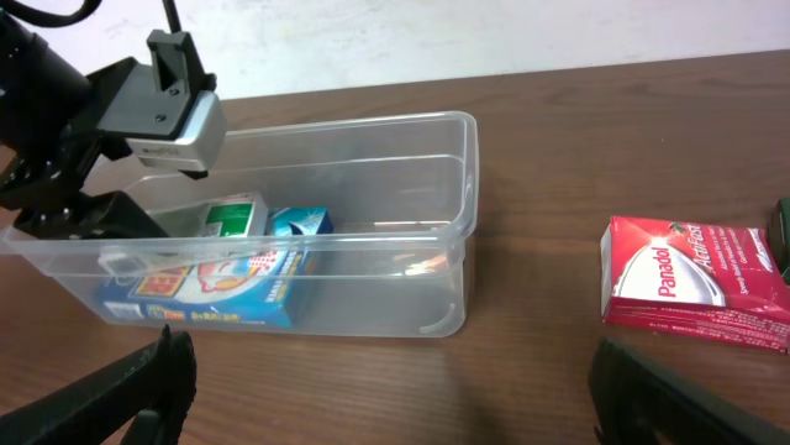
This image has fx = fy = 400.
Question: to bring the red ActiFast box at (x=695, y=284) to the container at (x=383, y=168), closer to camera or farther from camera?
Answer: Farther

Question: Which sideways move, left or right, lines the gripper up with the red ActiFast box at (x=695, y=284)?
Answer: Right

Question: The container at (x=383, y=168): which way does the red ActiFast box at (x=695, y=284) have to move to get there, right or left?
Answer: Left

